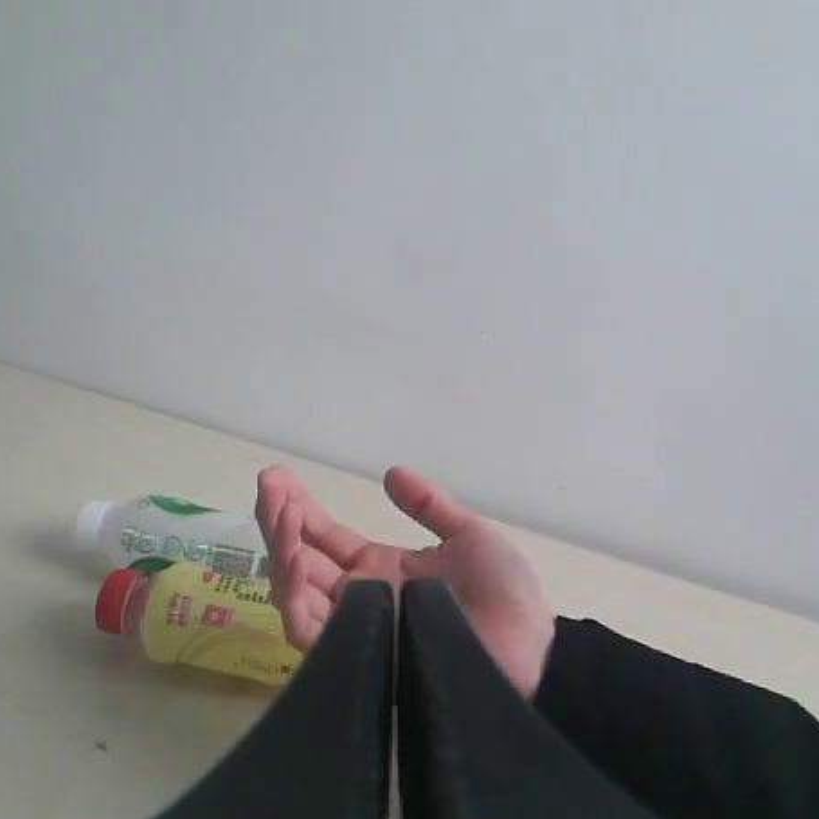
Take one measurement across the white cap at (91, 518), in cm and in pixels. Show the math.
True span: about 3.5 cm
Edges: (79, 547), (100, 501)
Apparent span = sqrt((100 - 79)^2 + (547 - 501)^2) = 51 px
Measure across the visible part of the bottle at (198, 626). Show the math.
True span: about 5.7 cm
Edges: (191, 664), (210, 569)
Apparent span = sqrt((210 - 191)^2 + (664 - 569)^2) = 97 px
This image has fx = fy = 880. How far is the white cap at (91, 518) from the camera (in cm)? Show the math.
Distance = focal length * true span / apparent span = 880 * 3.5 / 51 = 60.4 cm
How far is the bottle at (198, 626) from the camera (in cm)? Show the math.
Distance = focal length * true span / apparent span = 880 * 5.7 / 97 = 51.7 cm
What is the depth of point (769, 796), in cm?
31.0
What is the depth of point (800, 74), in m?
0.596
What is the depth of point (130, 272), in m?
0.875
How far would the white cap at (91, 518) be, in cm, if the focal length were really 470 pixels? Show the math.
Distance = focal length * true span / apparent span = 470 * 3.5 / 51 = 32.3 cm
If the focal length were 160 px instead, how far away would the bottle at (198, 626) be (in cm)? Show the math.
Distance = focal length * true span / apparent span = 160 * 5.7 / 97 = 9.4 cm
